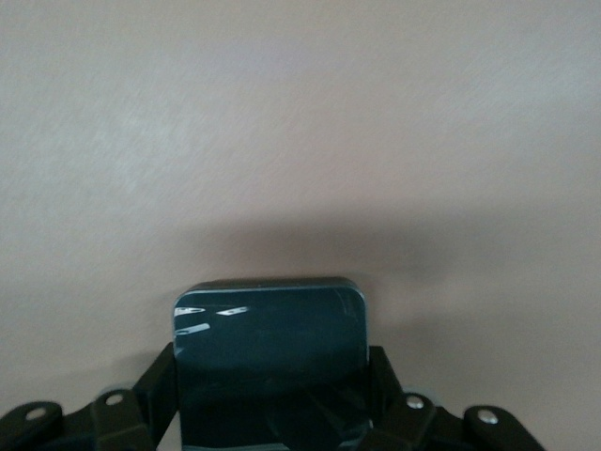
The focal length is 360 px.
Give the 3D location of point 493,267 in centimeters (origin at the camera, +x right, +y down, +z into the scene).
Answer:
(8.8, 1.9, 16.6)

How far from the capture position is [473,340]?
0.168 meters

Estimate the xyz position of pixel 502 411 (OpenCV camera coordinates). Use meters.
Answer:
(0.056, 0.052, 0.101)

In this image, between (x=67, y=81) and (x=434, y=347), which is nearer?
(x=67, y=81)

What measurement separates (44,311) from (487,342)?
0.197 meters

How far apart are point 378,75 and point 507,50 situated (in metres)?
0.059

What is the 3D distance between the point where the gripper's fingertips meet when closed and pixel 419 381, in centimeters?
6.6

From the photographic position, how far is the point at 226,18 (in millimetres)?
148

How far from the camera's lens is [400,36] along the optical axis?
6.06 inches

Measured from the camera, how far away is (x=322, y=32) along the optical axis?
5.95 inches

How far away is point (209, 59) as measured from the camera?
0.487 feet

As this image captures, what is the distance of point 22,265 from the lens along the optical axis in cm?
14.9

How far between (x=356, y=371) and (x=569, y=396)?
0.395 feet

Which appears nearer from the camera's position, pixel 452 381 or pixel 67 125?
pixel 67 125

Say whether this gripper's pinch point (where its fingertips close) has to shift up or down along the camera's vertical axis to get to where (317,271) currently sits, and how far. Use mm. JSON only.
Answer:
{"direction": "up", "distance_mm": 40}

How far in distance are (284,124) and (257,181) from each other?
0.027 meters

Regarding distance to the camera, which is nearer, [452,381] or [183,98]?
[183,98]

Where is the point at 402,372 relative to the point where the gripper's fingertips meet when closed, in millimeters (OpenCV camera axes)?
(57, 7, 3)

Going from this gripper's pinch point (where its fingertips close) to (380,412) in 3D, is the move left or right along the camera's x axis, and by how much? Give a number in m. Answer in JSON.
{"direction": "right", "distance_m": 0.037}

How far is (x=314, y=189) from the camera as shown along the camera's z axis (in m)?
0.156

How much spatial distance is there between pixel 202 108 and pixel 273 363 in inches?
4.13

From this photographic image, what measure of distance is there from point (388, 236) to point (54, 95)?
15.0cm

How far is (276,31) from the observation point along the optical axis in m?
0.150

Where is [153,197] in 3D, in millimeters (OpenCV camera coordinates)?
(-62, -12, 151)

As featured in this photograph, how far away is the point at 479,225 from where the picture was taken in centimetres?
16.4
